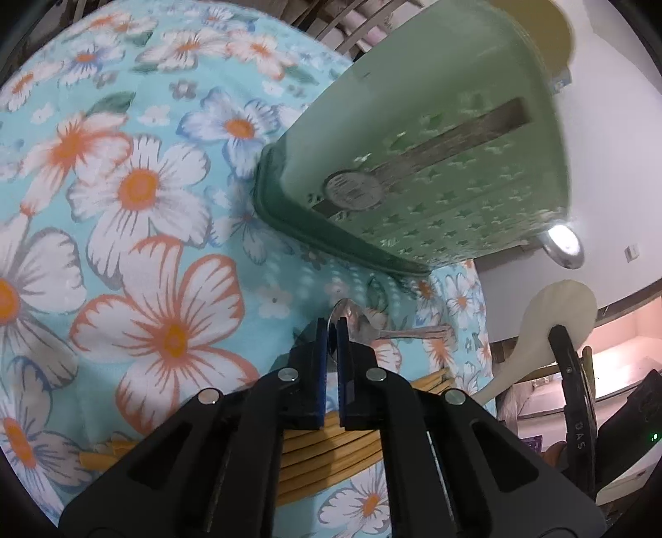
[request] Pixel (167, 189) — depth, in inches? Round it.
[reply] 3 inches.
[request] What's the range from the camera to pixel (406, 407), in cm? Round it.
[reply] 6 centimetres.
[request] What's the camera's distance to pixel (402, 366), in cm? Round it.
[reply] 16 centimetres.
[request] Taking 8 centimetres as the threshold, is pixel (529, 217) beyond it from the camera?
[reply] Yes.
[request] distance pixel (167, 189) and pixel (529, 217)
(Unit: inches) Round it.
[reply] 7 inches.
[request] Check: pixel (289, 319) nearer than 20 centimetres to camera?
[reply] Yes.
